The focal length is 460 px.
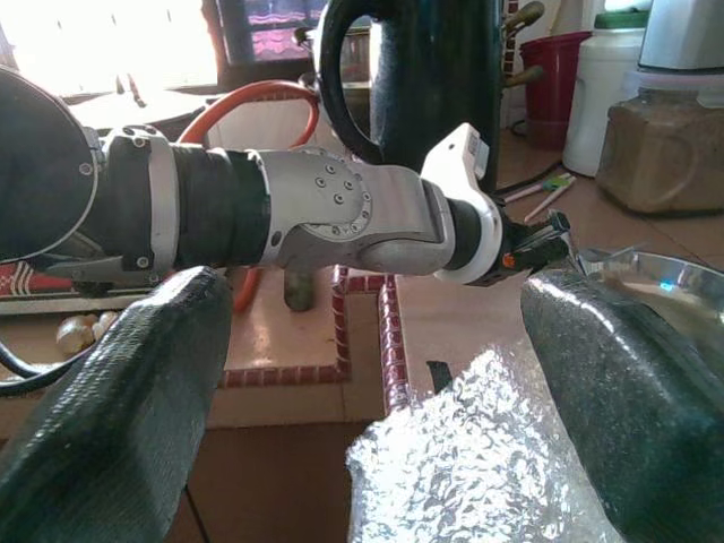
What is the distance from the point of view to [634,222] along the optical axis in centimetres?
48.5

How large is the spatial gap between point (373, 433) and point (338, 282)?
0.700ft

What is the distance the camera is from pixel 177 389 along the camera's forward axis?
2.71 inches

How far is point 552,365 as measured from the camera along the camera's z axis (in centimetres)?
8.8

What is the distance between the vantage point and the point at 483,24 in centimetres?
46.1

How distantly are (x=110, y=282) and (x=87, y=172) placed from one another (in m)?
0.052

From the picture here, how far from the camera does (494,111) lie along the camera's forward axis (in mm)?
503

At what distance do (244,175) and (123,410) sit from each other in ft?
0.527

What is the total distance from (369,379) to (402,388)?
18.5 centimetres

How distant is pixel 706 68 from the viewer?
17.19 inches

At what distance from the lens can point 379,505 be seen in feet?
0.721

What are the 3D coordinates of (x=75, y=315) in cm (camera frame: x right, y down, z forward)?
(-38.3, 6.9, 60.6)

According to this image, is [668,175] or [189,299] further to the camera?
[668,175]

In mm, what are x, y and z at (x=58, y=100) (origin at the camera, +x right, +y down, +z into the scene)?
(-103, -56, 154)

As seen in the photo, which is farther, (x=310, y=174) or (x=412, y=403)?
(x=412, y=403)

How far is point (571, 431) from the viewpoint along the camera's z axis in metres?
0.081

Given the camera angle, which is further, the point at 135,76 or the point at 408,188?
the point at 135,76

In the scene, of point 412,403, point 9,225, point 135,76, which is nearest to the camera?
point 9,225

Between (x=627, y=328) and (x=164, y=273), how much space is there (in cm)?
17.8

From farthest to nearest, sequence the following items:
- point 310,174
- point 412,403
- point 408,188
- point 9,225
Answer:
point 412,403, point 408,188, point 310,174, point 9,225

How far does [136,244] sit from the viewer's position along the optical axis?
0.184m

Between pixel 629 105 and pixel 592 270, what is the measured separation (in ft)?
0.790

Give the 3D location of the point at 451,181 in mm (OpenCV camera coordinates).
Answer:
(66, -59, 320)
